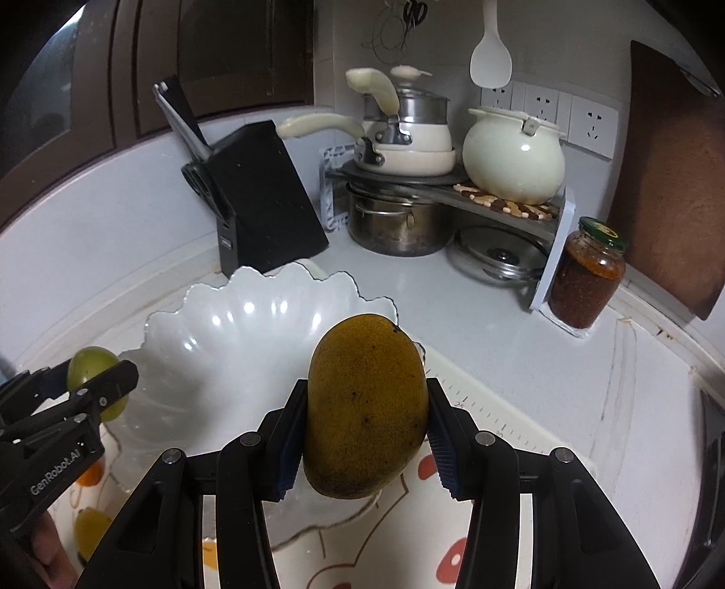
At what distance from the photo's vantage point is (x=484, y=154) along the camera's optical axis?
311mm

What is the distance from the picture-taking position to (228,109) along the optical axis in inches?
14.16

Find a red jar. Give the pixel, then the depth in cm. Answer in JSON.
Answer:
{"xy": [587, 277], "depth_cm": 27.5}

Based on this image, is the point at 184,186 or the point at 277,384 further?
the point at 184,186

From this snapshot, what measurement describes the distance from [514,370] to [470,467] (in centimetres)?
25.5

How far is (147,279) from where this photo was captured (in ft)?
1.131

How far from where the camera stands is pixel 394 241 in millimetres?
439

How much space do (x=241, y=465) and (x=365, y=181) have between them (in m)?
0.423

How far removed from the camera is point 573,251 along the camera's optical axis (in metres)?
0.286

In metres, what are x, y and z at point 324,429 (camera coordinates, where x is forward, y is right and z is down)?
(0.088, -0.014, 0.040)

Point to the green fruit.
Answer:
(91, 367)

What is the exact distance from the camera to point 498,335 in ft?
1.060

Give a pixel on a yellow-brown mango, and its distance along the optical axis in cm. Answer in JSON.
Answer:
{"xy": [367, 403], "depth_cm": 9.0}

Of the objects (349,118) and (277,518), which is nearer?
(277,518)

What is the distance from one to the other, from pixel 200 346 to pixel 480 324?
34.0 cm

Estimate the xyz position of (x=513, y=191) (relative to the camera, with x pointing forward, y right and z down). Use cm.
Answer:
(31.4, 19.7, -16.1)

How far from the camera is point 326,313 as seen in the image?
29.4cm

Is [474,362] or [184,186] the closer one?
[474,362]

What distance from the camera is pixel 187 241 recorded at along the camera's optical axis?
1.263 feet

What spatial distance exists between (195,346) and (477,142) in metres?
0.442
